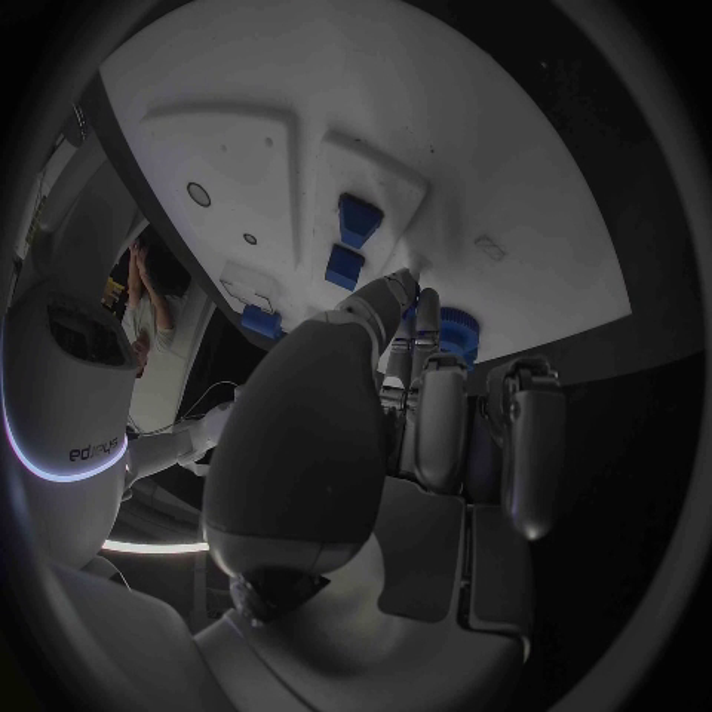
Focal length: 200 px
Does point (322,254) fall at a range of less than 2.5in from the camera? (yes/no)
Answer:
No.
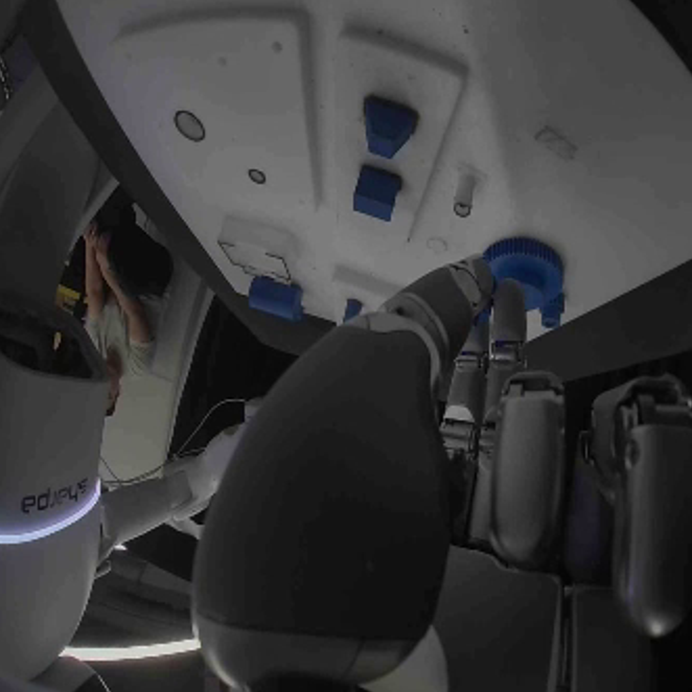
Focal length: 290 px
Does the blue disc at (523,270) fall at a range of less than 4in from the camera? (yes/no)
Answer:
No.
